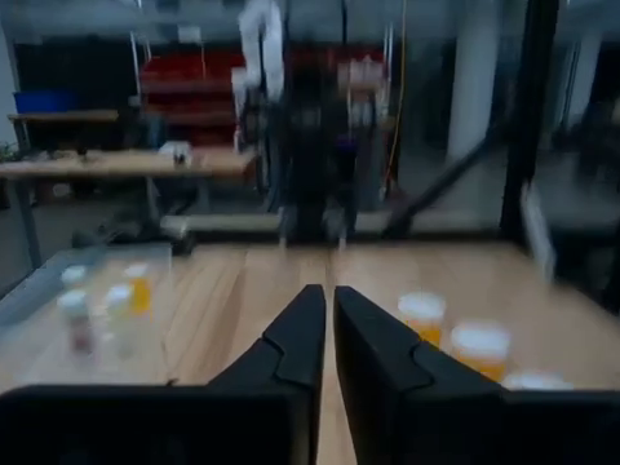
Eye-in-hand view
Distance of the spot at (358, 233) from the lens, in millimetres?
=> It's about 802 mm away.
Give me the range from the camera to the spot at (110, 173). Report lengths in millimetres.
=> About 2134 mm from the camera.
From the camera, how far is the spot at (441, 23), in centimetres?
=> Approximately 433.7 cm.
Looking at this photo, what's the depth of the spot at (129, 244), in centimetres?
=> Approximately 73.4 cm.
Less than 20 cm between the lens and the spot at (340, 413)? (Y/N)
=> N
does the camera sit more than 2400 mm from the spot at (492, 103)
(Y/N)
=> Y
